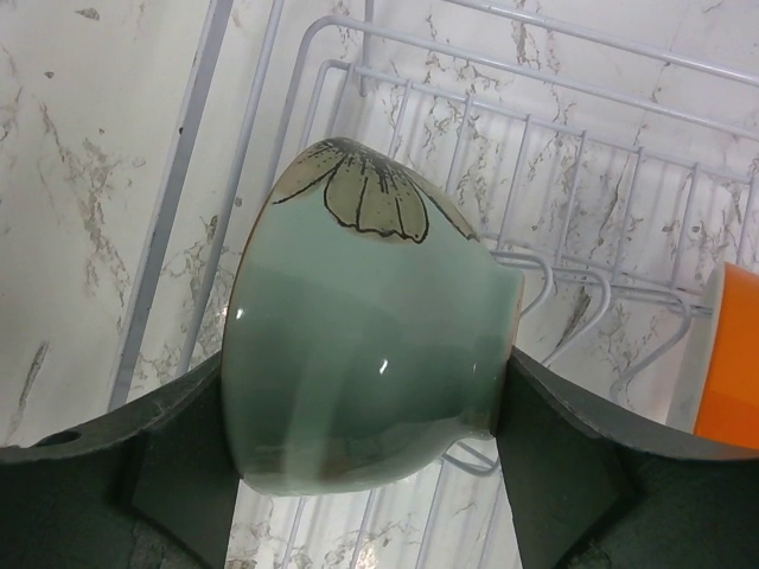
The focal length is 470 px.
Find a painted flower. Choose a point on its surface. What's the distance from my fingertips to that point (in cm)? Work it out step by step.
Where the fingertips would meet: pixel (371, 350), depth ≈ 14.9 cm
Painted flower: pixel (377, 208), depth ≈ 12.0 cm
Forward = object depth - fingertip depth = 12.0 - 14.9 = -2.9 cm
Right of the fingertips ≈ 0.2 cm
Down from the fingertips ≈ -4.1 cm
Straight-line distance = √(forward² + right² + down²) = √((-2.9)² + 0.2² + (-4.1)²) = 5.0 cm
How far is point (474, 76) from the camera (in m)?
0.249
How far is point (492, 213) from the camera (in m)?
0.246
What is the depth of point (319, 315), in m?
0.105
